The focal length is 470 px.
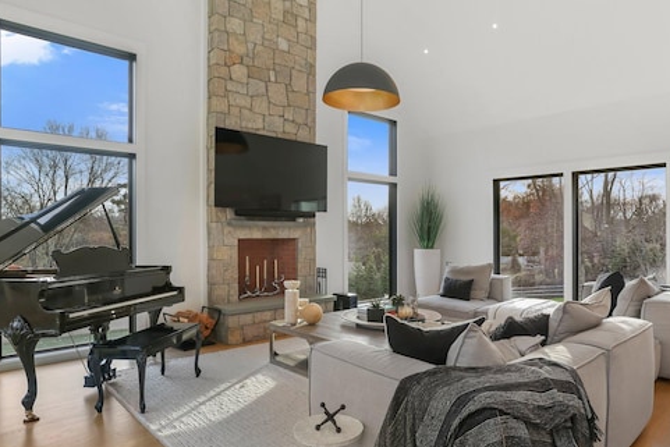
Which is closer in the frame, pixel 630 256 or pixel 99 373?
pixel 99 373

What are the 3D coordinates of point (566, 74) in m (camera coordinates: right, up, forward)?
(2.96, 1.90, 5.87)

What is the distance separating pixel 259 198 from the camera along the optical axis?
591 centimetres

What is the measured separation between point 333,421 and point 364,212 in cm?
574

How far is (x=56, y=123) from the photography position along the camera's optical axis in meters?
4.97

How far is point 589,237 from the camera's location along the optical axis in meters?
6.26

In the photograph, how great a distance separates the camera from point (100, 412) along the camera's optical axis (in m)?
3.45

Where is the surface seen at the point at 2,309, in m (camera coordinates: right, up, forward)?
(-2.20, -0.58, 3.30)

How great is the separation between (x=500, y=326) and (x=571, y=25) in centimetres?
438

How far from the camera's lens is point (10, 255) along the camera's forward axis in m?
3.40

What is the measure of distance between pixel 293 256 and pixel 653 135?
478cm

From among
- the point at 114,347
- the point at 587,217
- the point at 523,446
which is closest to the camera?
the point at 523,446

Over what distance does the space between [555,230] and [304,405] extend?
16.0ft

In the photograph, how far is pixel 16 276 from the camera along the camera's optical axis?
151 inches

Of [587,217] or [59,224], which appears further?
[587,217]

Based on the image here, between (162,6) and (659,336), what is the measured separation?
5990mm

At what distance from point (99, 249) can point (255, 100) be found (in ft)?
9.17

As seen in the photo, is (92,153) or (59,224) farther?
(92,153)

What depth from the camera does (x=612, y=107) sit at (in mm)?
5822

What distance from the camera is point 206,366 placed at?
4.47 metres

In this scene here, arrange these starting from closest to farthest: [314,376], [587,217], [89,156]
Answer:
[314,376]
[89,156]
[587,217]

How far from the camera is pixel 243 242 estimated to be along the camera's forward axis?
618cm

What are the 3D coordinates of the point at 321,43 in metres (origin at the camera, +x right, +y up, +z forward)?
(-0.18, 2.52, 6.77)
